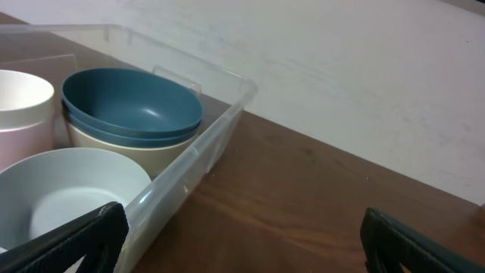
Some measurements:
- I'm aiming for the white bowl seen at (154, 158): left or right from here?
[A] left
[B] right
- [A] left
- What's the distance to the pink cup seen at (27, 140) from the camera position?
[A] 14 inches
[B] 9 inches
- [B] 9 inches
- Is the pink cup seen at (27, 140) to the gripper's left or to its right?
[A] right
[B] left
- [B] left
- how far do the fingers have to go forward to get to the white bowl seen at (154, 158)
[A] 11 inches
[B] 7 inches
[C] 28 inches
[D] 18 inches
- [B] 7 inches
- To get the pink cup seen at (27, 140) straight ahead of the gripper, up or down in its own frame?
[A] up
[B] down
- [B] down
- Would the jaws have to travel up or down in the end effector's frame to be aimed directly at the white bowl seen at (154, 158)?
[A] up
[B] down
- [B] down
